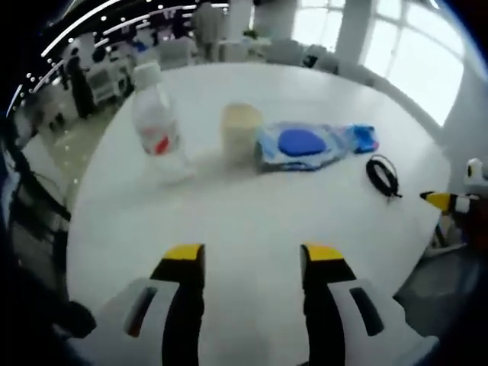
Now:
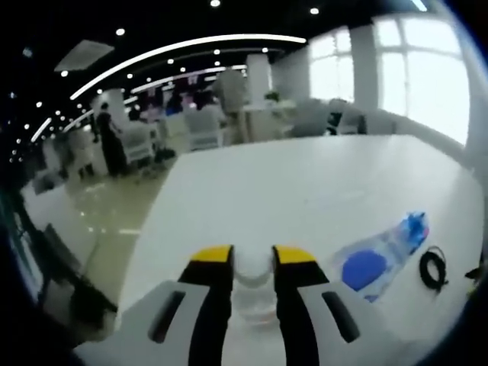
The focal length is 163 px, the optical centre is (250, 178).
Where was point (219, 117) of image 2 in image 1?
[192, 49]
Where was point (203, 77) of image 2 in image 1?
[181, 13]
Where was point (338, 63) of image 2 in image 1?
[328, 15]
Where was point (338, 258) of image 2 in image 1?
[277, 127]
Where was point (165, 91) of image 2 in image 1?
[139, 29]
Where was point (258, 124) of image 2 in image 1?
[231, 56]
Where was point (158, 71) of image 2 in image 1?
[133, 10]
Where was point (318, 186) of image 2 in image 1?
[271, 90]
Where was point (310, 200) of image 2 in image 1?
[260, 97]
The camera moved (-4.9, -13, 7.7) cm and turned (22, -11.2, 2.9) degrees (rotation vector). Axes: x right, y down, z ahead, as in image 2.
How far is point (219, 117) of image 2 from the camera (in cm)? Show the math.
Match in image 1: (192, 49)
Lens distortion: too large to triangulate
Estimated depth ≈ 202.2 cm
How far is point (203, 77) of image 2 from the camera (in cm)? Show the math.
Match in image 1: (181, 13)
Lens distortion: too large to triangulate
Estimated depth ≈ 246.5 cm
